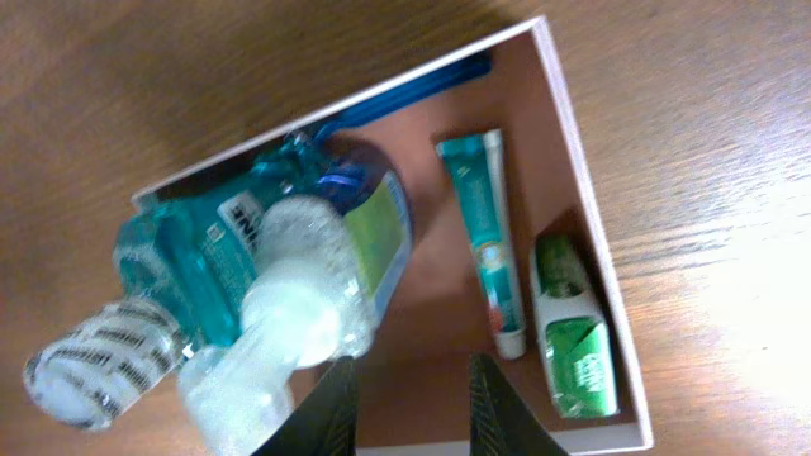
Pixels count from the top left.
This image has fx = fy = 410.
The sideways and vertical offset from the gripper's axis to the teal toothpaste tube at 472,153 is 3.8 cm to the right and 1.2 cm up.
To bring the tool in line with the bottle at 184,252, nudge it left.
Moving straight along its axis, the tool tip reaches the level of the bottle at 184,252 after 6.5 cm.
